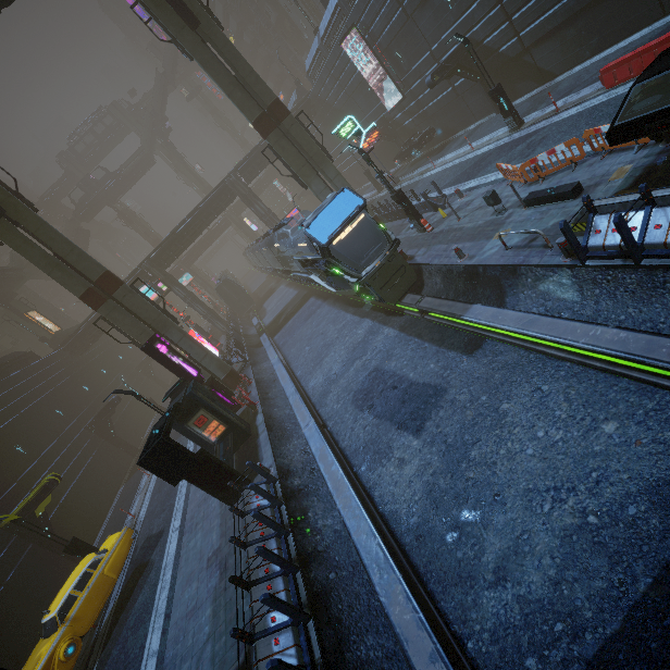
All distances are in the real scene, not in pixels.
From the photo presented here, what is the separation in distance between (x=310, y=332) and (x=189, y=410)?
10473mm

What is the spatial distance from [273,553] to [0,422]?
27272mm

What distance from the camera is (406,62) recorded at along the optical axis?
86.9 feet

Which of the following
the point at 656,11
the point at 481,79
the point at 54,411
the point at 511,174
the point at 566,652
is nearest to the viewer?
the point at 566,652

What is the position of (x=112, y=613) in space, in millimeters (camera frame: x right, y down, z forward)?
(-8707, 10922, 13777)

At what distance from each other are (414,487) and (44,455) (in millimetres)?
28078

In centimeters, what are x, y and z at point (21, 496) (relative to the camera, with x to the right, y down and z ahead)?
(-1904, 980, 2126)

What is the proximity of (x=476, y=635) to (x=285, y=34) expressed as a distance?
74.8 metres

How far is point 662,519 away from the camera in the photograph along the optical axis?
534 centimetres

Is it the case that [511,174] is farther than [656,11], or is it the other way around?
[656,11]

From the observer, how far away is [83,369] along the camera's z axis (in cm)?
3762

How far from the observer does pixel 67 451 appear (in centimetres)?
2670

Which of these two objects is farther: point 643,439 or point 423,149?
point 423,149

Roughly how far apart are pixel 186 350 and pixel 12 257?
1877 inches

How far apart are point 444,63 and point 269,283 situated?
4021 centimetres

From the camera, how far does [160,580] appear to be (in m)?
12.9

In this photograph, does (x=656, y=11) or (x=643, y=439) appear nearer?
(x=643, y=439)

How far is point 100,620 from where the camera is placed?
1408 cm

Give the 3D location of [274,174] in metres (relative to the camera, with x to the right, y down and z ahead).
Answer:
(-11.89, -31.68, 68.29)

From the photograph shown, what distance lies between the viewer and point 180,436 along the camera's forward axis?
2521 centimetres

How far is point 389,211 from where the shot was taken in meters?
23.1

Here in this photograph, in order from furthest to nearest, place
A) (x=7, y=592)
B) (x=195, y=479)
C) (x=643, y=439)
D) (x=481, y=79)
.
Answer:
(x=481, y=79) > (x=7, y=592) > (x=195, y=479) > (x=643, y=439)

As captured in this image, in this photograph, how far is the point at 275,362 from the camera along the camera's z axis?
22.2m
